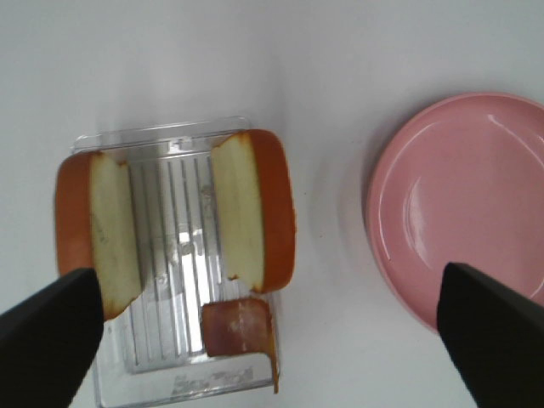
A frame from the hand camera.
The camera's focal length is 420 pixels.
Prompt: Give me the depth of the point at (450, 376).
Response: 36.7 centimetres or so.

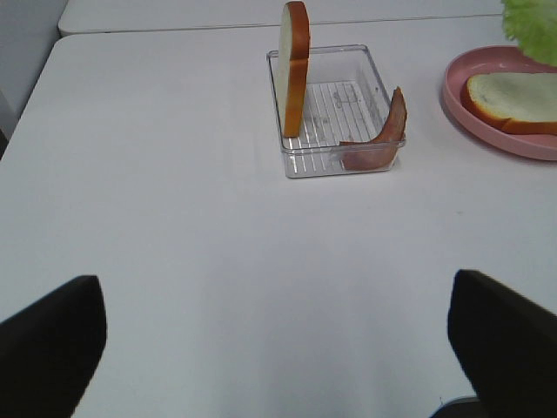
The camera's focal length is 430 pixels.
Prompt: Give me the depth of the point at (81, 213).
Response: 45.5 centimetres or so.

